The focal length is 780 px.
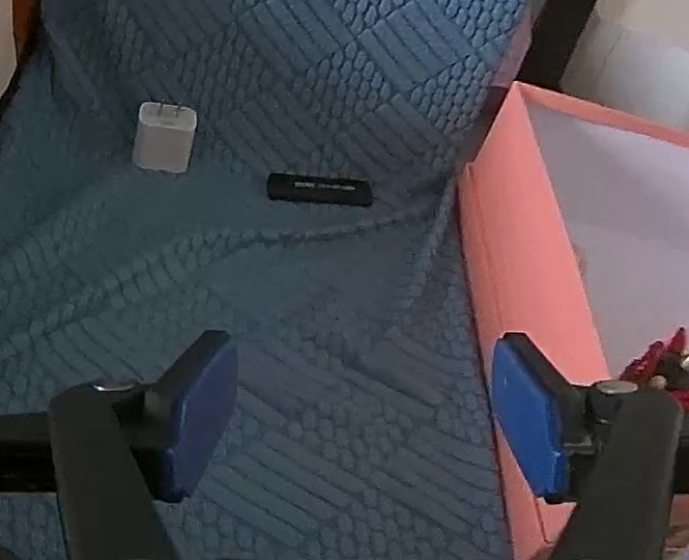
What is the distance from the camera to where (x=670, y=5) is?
55.9 cm

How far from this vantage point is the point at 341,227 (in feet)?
1.88

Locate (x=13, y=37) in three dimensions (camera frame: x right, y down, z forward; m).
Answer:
(-0.235, -0.164, 0.495)

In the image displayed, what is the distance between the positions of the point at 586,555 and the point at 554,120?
566mm

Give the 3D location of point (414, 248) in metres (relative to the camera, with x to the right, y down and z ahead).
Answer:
(0.053, -0.024, 0.585)

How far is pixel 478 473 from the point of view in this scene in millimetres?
442

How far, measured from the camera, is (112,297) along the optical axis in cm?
46.4

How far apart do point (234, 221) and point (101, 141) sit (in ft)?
0.39

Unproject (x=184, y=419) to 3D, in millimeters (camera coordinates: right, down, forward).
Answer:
(-21, 19, 103)

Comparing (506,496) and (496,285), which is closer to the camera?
(506,496)

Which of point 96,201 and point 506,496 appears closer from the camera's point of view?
point 506,496

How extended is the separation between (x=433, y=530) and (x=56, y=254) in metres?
0.28

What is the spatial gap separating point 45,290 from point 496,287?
0.30 m

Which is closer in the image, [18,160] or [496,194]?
[18,160]

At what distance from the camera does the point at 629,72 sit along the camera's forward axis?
1247 mm

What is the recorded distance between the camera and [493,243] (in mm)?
558

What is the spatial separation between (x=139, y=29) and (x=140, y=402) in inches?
19.36

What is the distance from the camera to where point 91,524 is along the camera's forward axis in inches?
2.86

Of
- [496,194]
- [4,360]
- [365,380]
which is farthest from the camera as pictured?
[496,194]

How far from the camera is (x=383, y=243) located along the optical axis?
1.891ft

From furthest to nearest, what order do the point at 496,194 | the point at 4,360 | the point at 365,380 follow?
1. the point at 496,194
2. the point at 365,380
3. the point at 4,360

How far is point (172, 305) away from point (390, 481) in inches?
6.70

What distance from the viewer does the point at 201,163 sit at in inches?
23.09
